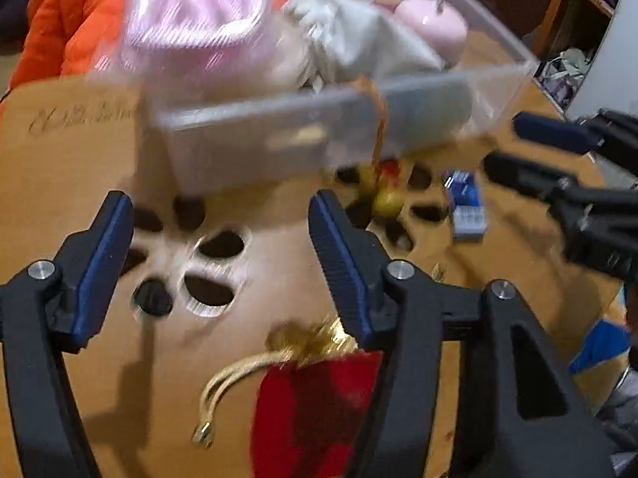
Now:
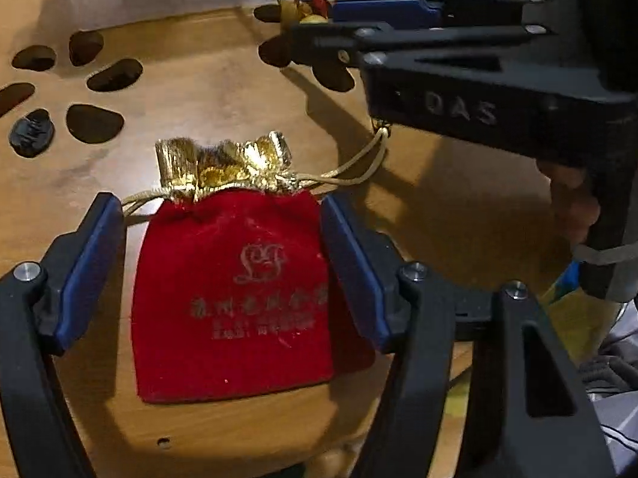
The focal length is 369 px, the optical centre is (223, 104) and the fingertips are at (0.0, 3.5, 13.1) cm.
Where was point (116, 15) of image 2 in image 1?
[218, 183]
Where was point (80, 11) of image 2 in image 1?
[187, 182]
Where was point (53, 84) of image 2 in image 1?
[165, 247]
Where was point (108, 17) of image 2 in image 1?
[210, 185]
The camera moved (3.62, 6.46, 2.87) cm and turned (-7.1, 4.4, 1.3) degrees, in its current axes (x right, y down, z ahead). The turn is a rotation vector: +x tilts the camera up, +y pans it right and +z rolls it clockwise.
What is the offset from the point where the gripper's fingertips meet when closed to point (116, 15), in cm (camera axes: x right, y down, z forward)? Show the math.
In image 1: (218, 183)
Lens distortion: small
Without the rotation = (218, 183) rotated by (7.1, -4.4, -1.3) degrees = (191, 137)
Shift in y = 137 − 15 = 122 px
Pixels from centre = 137 − 104 = 33 px
Depth = (focal length × move down − pixels from centre × move ahead) ÷ shift = (369 × 6.46 − 33 × 2.87) ÷ 122 = (2383.74 − 94.71) ÷ 122 = 2289.03 ÷ 122 = 18.8 cm
Right of the camera ≈ -5.7 cm
Down from the camera ≈ -4.7 cm
Offset = (right, down, depth) − fingertips = (-5.7, -4.7, 18.8) − (0.0, 3.5, 13.1) = (-5.7, -8.2, 5.7) cm
Between the fingers? no
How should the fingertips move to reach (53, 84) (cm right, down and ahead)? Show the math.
In image 1: (165, 247)
Lens distortion: too large to triangulate
Depth ≈ 16.1 cm
Right of the camera ≈ -8.0 cm
Down from the camera ≈ -1.0 cm
Offset = (right, down, depth) − fingertips = (-8.0, -1.0, 16.1) − (0.0, 3.5, 13.1) = (-8.0, -4.5, 3.0) cm
Between the fingers? no
